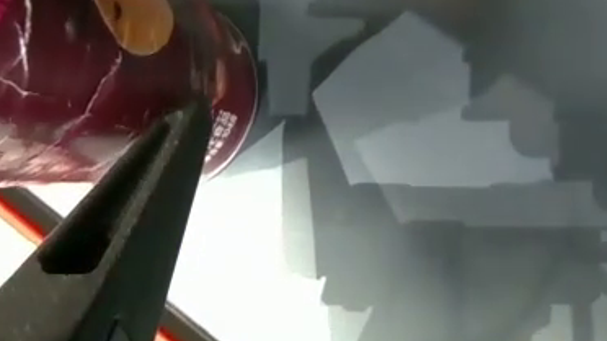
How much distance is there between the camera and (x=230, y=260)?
191mm

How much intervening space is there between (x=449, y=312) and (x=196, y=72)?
0.358 feet

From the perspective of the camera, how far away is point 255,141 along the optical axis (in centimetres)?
19.5

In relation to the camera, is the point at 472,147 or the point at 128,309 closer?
the point at 128,309

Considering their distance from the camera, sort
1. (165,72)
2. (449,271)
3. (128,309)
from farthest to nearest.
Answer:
(449,271) → (165,72) → (128,309)

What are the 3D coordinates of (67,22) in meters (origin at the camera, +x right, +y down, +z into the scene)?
(-0.039, -0.025, 0.093)

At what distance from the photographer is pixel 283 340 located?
18.5 centimetres

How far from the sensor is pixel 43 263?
83 millimetres

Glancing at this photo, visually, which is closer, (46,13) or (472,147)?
(46,13)

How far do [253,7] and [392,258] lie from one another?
10.6 cm

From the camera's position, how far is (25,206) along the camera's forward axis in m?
0.217

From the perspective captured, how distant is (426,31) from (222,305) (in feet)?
0.394

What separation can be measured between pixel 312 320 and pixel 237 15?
0.114 meters

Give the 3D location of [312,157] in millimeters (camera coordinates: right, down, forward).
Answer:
(4, -5, 190)

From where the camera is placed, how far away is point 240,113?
18.1 centimetres

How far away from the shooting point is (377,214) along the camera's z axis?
0.599 feet

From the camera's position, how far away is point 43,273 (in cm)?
8.1
